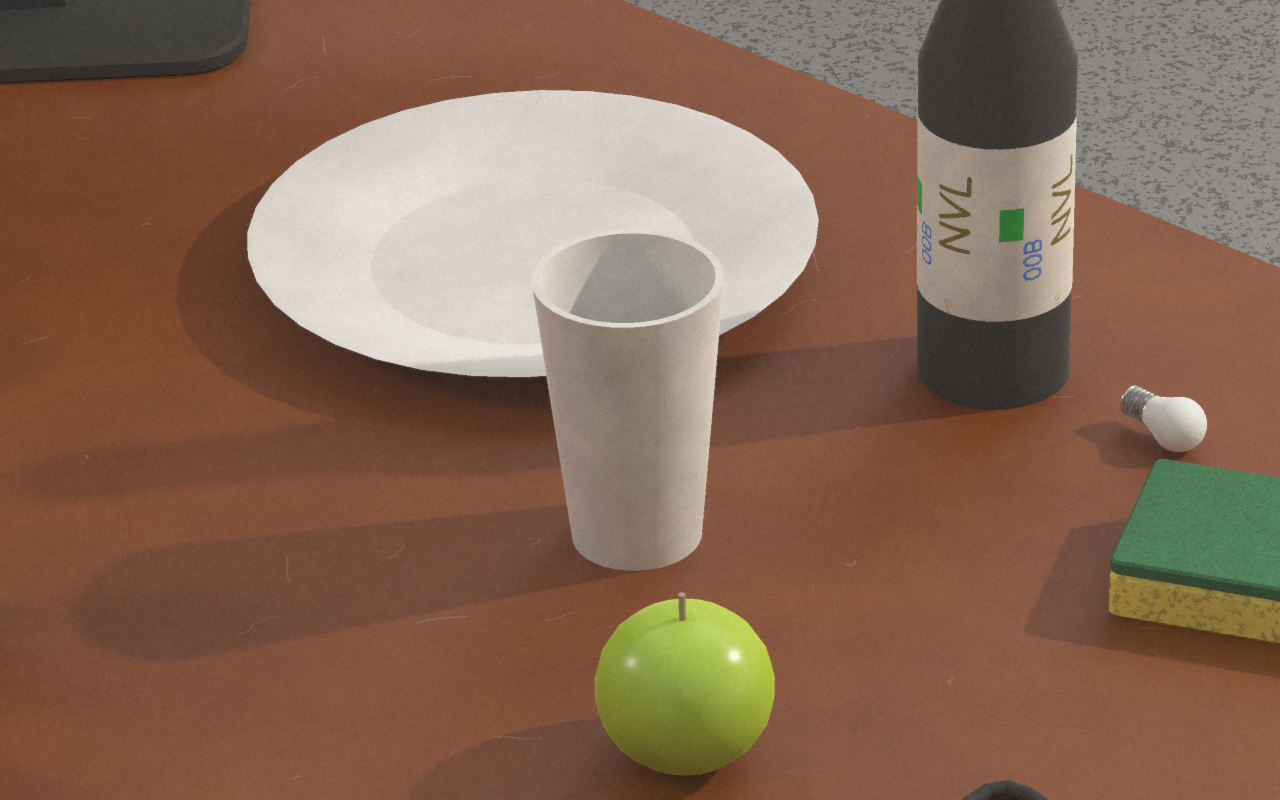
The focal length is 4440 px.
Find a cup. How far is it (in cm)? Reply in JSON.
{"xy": [631, 388], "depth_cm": 158.1}
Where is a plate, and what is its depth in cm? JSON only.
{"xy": [493, 197], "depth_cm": 186.3}
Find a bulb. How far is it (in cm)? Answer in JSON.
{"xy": [1167, 418], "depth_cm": 167.8}
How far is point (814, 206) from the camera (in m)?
1.817
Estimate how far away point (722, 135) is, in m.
1.873
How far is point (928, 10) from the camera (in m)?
3.596
